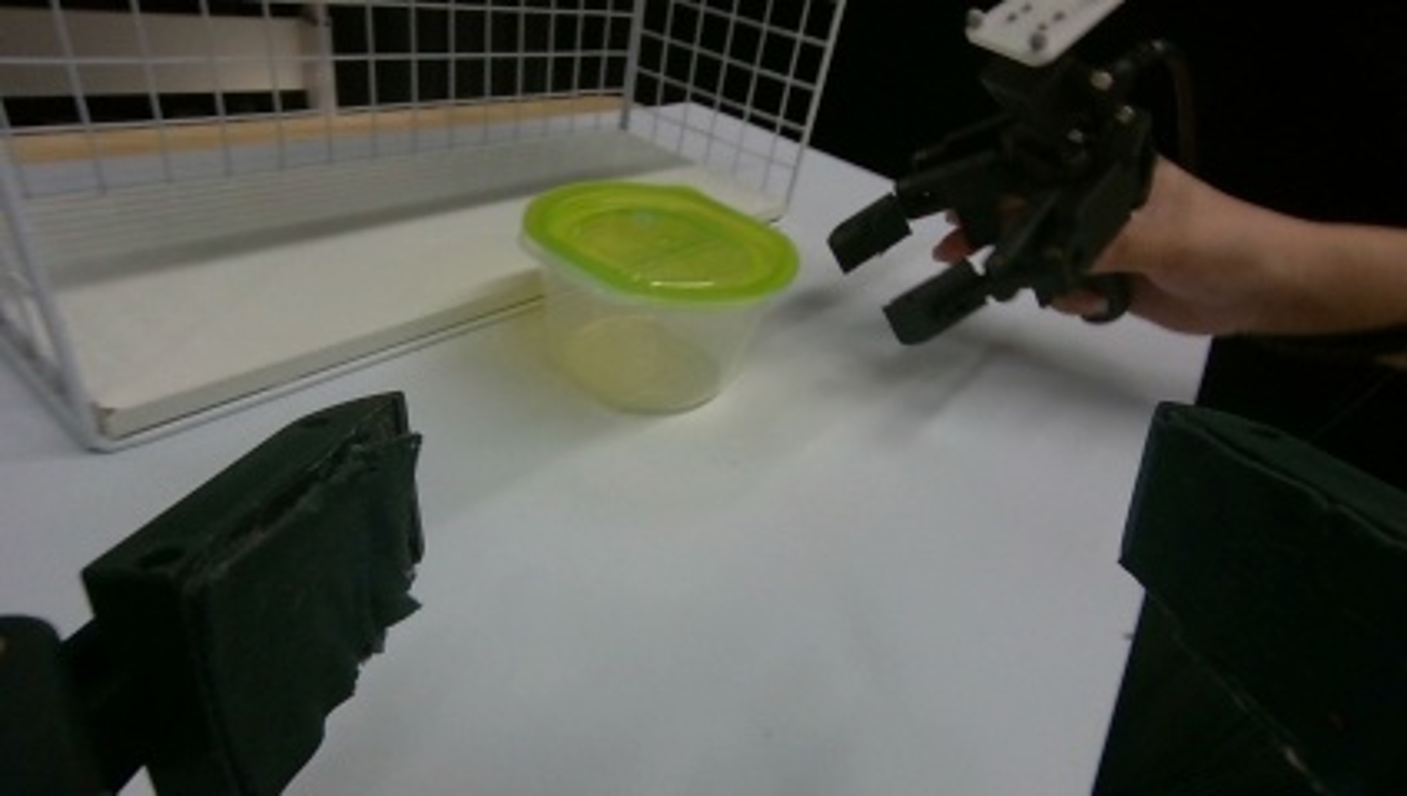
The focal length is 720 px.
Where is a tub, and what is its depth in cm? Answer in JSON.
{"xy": [658, 290], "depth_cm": 24.3}
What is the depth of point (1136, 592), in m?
0.260
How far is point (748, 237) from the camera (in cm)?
30.2
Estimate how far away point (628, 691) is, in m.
0.188
